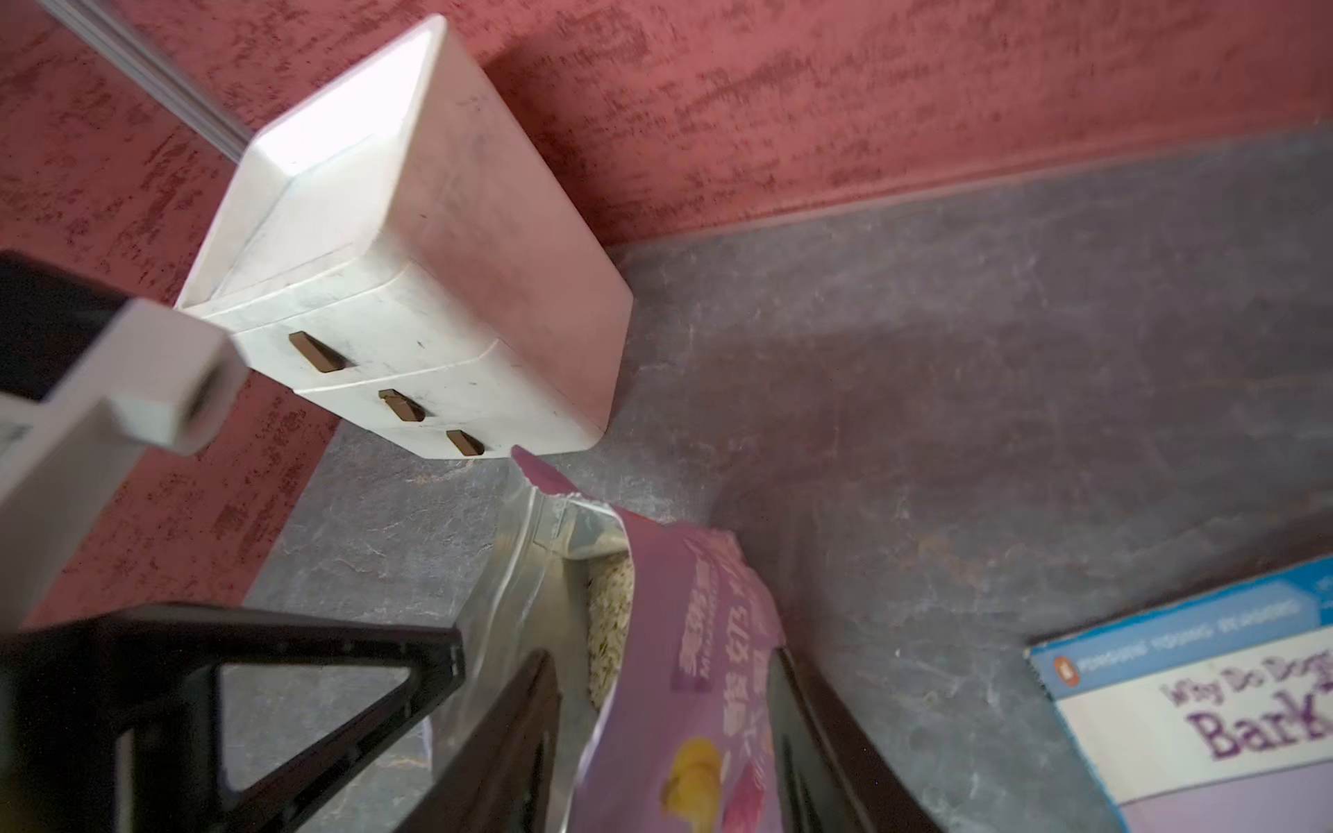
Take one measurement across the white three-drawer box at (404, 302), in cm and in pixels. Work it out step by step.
True span ≈ 29.9 cm
Edges: (283, 385), (564, 194)
Span in pixels = √((564 − 283)² + (385 − 194)²) = 340 px
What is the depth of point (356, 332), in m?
0.330
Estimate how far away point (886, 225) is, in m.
0.428
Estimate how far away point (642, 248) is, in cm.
56.8
